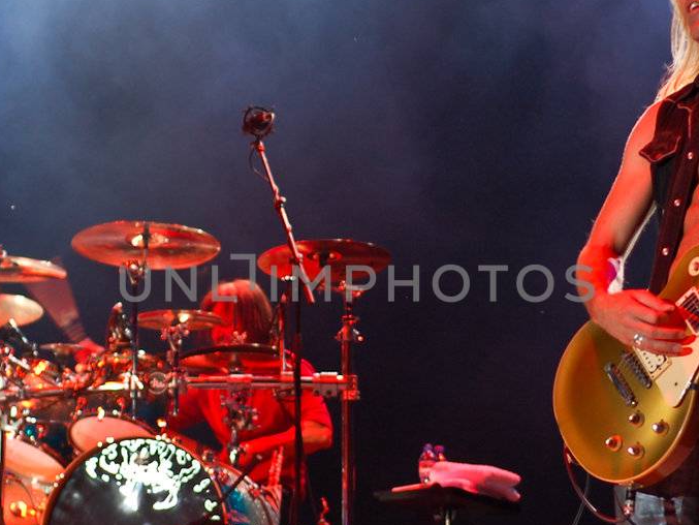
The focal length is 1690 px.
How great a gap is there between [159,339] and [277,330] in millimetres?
1841

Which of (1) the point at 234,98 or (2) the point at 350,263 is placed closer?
(2) the point at 350,263

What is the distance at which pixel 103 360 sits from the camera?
6.97 meters

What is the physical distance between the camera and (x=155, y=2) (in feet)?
28.0

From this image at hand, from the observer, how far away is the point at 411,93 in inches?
321

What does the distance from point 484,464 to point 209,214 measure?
6.68 feet

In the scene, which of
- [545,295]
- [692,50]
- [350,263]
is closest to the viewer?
[692,50]

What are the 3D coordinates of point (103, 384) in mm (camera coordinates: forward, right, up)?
(6947, -1011, -503)

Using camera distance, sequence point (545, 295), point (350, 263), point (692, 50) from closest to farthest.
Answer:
point (692, 50), point (350, 263), point (545, 295)

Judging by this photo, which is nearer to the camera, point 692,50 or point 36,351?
point 692,50

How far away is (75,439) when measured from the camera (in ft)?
22.6

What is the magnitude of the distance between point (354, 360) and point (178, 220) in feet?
3.90

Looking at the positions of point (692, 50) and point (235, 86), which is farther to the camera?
point (235, 86)

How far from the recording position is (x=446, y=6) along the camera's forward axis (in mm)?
8097

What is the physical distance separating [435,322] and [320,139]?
108 centimetres

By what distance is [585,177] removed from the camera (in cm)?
776

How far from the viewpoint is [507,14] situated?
26.1 feet

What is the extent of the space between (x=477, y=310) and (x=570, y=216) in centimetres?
62

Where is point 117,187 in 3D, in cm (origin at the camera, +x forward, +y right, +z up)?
(865, -119, 38)

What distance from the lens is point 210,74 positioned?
27.9ft

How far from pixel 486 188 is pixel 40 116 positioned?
2.35m

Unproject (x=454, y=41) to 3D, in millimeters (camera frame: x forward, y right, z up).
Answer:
(8064, 502, 1051)

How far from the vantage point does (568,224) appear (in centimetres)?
776
